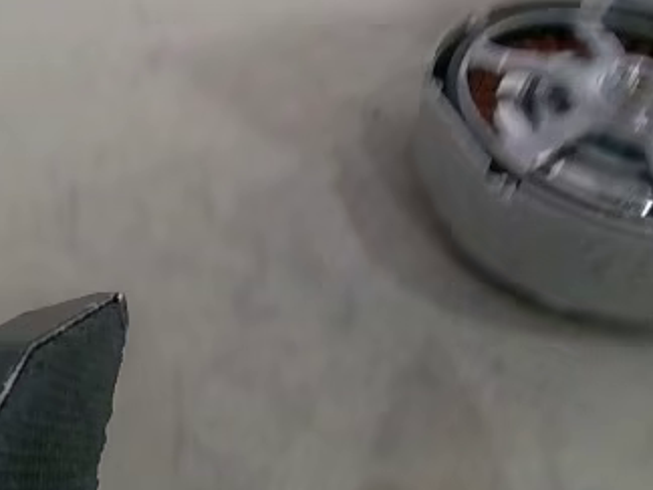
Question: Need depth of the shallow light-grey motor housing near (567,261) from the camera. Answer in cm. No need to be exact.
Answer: 16 cm.

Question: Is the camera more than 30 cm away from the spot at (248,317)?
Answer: Nope.

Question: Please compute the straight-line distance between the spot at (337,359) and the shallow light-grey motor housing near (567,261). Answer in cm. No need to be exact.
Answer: 5 cm.

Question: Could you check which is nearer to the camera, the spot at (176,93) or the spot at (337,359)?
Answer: The spot at (337,359).

